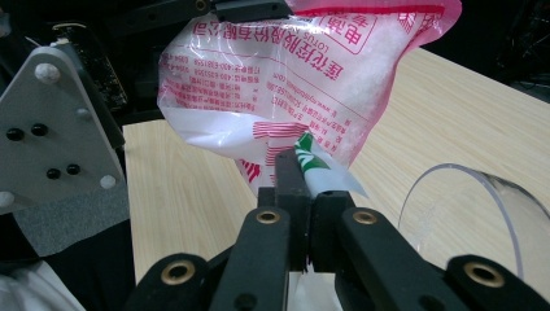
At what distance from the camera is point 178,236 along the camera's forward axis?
30.8cm

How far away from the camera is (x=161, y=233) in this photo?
312 millimetres

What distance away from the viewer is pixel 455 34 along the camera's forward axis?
1.33m

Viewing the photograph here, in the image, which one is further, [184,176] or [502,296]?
[184,176]

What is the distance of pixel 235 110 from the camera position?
0.15m

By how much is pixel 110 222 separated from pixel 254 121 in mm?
1131

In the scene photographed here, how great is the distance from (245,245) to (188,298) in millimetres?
15

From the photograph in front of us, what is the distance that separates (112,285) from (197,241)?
14.7 cm

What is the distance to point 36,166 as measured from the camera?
117mm

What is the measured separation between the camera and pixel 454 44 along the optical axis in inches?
53.25

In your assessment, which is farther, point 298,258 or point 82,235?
point 82,235

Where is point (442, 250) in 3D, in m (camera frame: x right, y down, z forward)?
(0.163, 0.093, 0.271)

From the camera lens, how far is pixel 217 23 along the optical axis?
13.1 cm

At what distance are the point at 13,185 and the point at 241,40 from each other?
117 mm

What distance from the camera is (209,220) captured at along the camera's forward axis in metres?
0.32

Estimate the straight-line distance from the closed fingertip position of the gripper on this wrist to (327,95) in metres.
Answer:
0.04

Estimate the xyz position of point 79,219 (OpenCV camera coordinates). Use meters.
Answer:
(-0.749, 0.248, 1.076)

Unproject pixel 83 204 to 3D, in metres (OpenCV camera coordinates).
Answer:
(-0.769, 0.197, 1.127)

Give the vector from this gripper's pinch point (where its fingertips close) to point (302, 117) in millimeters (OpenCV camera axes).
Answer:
(5, -26, 29)

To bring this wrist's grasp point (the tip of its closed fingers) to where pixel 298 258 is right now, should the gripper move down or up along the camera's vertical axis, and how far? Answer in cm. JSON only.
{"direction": "down", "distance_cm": 2.3}

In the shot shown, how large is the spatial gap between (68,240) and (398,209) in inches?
45.48

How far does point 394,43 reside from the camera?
0.14 m

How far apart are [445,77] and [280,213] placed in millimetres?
543

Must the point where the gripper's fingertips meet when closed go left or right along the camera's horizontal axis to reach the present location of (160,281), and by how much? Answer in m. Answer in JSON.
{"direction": "left", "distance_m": 0.031}

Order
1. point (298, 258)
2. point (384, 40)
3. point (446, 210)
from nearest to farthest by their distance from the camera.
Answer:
1. point (298, 258)
2. point (384, 40)
3. point (446, 210)

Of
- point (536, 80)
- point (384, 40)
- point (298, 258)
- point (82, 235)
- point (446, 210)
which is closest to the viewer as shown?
point (298, 258)

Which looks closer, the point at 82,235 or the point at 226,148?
the point at 226,148
